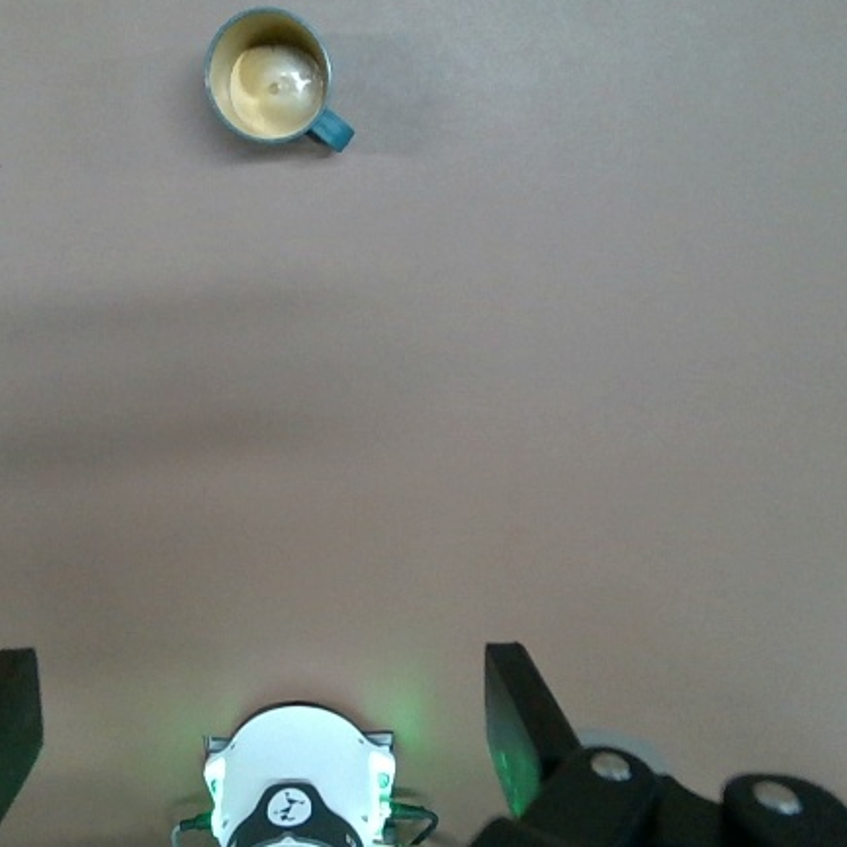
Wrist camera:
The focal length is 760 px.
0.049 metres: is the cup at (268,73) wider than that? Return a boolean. True
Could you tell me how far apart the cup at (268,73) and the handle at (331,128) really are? About 0.068 metres
